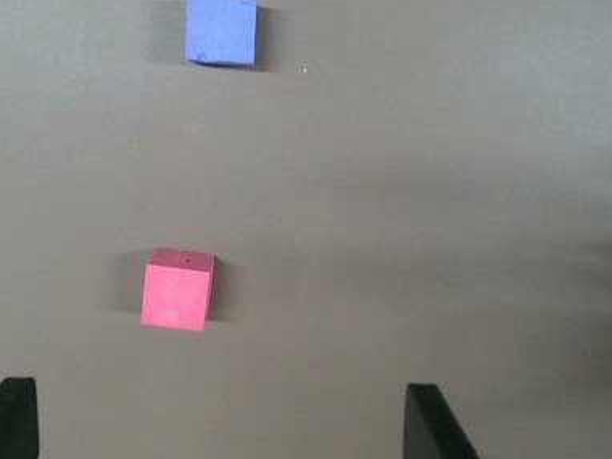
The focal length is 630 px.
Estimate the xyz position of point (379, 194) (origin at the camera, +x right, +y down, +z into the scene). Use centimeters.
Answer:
(7.3, -3.7, 63.5)

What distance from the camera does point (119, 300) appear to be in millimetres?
639

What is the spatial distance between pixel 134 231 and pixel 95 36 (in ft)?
0.643

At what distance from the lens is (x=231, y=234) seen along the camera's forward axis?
0.632m

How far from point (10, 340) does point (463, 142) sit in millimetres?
508

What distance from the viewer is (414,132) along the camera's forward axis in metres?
0.624

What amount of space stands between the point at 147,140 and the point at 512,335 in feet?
1.407

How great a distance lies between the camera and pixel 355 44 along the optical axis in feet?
1.969

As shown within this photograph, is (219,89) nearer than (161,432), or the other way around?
(219,89)

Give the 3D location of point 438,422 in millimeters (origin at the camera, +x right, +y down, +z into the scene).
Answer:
(27, 39, 133)

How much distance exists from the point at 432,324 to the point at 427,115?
0.714 feet

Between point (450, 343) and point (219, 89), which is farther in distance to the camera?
point (450, 343)

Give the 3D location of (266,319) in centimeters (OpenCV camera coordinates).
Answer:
(-4.2, 9.3, 65.6)

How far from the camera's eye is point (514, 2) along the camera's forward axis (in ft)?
1.979

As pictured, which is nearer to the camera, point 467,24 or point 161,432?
point 467,24

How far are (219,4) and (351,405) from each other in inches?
16.96

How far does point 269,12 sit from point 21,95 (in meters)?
0.257

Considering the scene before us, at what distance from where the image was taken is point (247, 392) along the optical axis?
67.2 cm

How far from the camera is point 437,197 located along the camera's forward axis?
25.21 inches

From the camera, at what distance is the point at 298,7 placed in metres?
0.588

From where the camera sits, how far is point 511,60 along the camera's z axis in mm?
615
